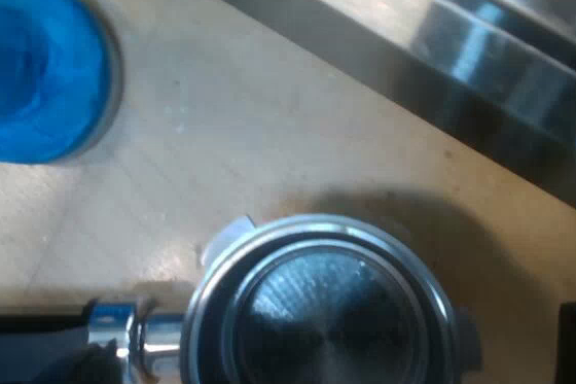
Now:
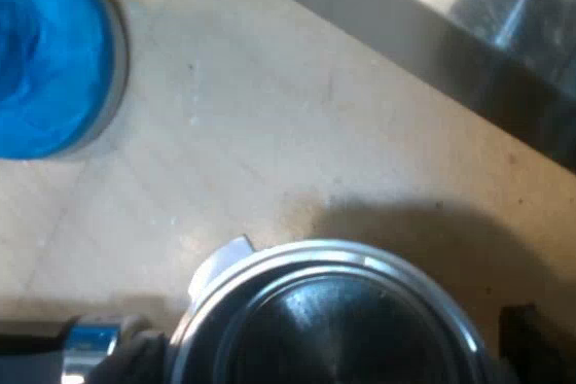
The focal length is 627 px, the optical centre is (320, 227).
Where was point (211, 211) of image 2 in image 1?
[197, 206]
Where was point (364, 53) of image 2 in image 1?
[325, 68]
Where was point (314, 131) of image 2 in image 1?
[284, 135]
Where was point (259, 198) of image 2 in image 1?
[238, 193]
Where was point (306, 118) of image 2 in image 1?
[277, 124]
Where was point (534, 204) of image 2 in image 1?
[468, 191]
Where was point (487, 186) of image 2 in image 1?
[429, 177]
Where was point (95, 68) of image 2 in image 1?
[95, 84]
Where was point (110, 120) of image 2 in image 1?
[107, 130]
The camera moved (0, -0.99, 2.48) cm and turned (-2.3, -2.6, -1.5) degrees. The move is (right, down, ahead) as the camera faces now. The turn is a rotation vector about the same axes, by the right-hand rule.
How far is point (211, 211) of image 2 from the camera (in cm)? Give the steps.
Match in image 1: (197, 206)
Lens distortion: small
Corrected for the turn = (197, 206) rotated by (2.3, 2.6, 1.5) degrees = (227, 178)
Disparity in y = 178 − 211 = -33 px
Pixels from centre = 178 − 227 = -49 px
Depth = (focal length × move down − pixels from centre × move ahead) / disparity = (627 × (-0.99) − (-49) × 2.48) / (-33) = (-620.73 − (-121.52)) / (-33) = -499.21 / (-33) = 15.1 cm
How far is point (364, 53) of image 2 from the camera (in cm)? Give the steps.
Match in image 1: (325, 68)
Lens distortion: small
Corrected for the turn = (325, 68) rotated by (2.3, 2.6, 1.5) degrees = (358, 41)
Disparity in y = 41 − 53 = -12 px
Pixels from centre = 41 − 227 = -186 px
Depth = (focal length × move down − pixels from centre × move ahead) / disparity = (627 × (-0.99) − (-186) × 2.48) / (-12) = (-620.73 − (-461.28)) / (-12) = -159.45 / (-12) = 13.3 cm
